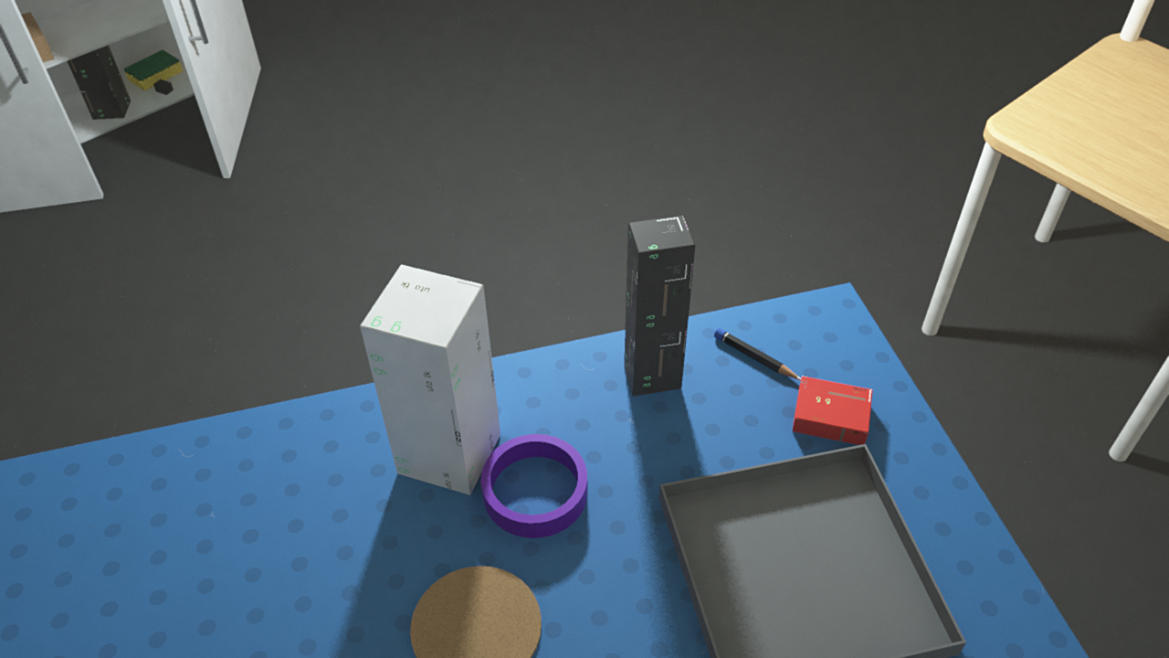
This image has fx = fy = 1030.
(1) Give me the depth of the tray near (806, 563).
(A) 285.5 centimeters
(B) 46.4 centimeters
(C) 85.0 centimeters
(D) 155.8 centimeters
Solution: C
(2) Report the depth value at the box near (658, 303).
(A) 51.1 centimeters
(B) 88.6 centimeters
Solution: B
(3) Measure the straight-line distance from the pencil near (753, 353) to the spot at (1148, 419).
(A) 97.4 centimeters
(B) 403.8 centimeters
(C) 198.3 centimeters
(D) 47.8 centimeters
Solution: A
